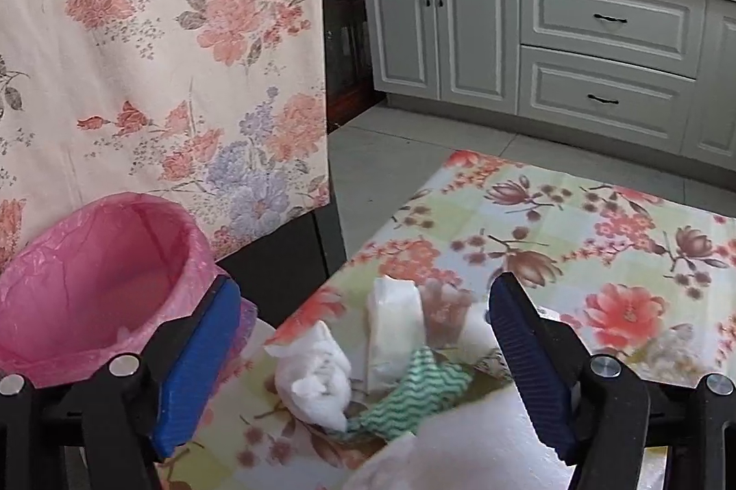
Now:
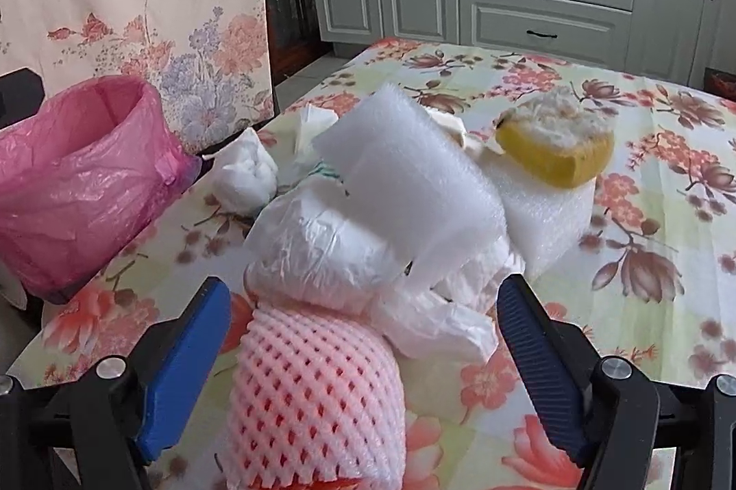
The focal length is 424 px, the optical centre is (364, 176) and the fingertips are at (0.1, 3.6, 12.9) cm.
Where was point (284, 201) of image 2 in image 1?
[375, 487]
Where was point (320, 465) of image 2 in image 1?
out of view
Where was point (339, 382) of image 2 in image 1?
out of view
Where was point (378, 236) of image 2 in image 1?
out of view
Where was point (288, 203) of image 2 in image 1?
out of view
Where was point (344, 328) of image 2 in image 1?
out of view
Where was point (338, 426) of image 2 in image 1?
out of view
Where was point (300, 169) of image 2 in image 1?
[378, 379]
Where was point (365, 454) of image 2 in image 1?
out of view
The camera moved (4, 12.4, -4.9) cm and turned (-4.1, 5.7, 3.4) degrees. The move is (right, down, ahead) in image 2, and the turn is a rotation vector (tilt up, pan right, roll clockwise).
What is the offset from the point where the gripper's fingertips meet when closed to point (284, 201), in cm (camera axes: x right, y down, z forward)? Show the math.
In image 1: (375, 487)
Lens distortion: too large to triangulate
Estimated depth: about 22.2 cm
Right of the camera = (x - centre x) * depth / focal length = (284 - 364) * 22.2 / 424 = -4.2 cm
Down from the camera = (y - centre y) * depth / focal length = (201 - 176) * 22.2 / 424 = 1.3 cm
Offset = (right, down, depth) - fingertips = (-4.2, 1.3, 22.2) - (0.1, 3.6, 12.9) = (-4.3, -2.3, 9.3) cm
Between the fingers? no
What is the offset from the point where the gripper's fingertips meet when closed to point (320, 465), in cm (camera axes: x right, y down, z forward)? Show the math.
In image 1: out of view, so can't triangulate
Estimated depth: about 11.4 cm
Right of the camera: about -1.4 cm
Down from the camera: about 9.4 cm
Offset = (right, down, depth) - fingertips = (-1.4, 9.4, 11.4) - (0.1, 3.6, 12.9) = (-1.5, 5.8, -1.5) cm
Between the fingers? no
